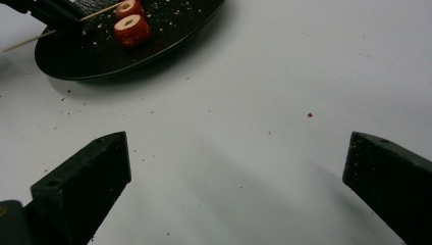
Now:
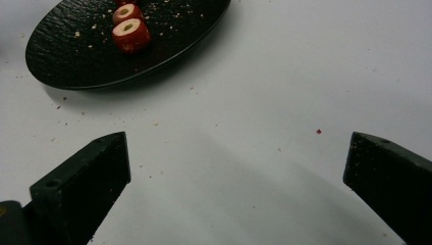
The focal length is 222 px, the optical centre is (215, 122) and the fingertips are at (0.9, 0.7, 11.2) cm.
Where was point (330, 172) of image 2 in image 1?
[320, 154]
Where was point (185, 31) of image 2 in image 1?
[183, 25]
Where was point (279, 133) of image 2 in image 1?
[271, 117]
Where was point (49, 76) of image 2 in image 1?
[54, 69]
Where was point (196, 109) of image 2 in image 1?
[191, 98]
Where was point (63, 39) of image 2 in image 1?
[70, 37]
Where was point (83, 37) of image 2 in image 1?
[88, 35]
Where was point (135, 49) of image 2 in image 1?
[134, 43]
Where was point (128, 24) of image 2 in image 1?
[129, 20]
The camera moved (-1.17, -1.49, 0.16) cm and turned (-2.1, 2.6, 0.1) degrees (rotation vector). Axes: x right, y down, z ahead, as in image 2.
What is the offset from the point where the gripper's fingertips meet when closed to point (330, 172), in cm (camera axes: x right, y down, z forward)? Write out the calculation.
In image 1: (320, 154)
Lens distortion: small
With the camera's turn undone = (320, 154) rotated by (2.1, -2.6, -0.1) degrees = (308, 145)
Shift in y = 145 − 172 = -27 px
Pixels from centre = 145 − 122 = 23 px
Depth = (focal length × move down − pixels from centre × move ahead) / shift = (222 × (-1.49) − 23 × 0.16) / (-27) = (-330.78 − 3.68) / (-27) = -334.46 / (-27) = 12.4 cm
Right of the camera = (x − centre x) × depth / focal length = (330 − 215) × 12.4 / 222 = 6.4 cm
Down from the camera = (y − centre y) × depth / focal length = (172 − 122) × 12.4 / 222 = 2.8 cm
Offset = (right, down, depth) − fingertips = (6.4, 2.8, 12.4) − (0.9, 0.7, 11.2) = (5.5, 2.1, 1.2) cm
If I closed now, would that point be between the fingertips? no
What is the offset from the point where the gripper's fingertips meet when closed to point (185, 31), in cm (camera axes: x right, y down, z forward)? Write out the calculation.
In image 1: (183, 25)
Lens distortion: small
With the camera's turn undone = (183, 25) rotated by (2.1, -2.6, -0.1) degrees = (172, 14)
Shift in y = 14 − 31 = -17 px
Pixels from centre = 14 − 122 = -108 px
Depth = (focal length × move down − pixels from centre × move ahead) / shift = (222 × (-1.49) − (-108) × 0.16) / (-17) = (-330.78 − (-17.28)) / (-17) = -313.5 / (-17) = 18.4 cm
Right of the camera = (x − centre x) × depth / focal length = (185 − 215) × 18.4 / 222 = -2.5 cm
Down from the camera = (y − centre y) × depth / focal length = (31 − 122) × 18.4 / 222 = -7.5 cm
Offset = (right, down, depth) − fingertips = (-2.5, -7.5, 18.4) − (0.9, 0.7, 11.2) = (-3.4, -8.2, 7.2) cm
If I closed now, would that point be between the fingertips? no
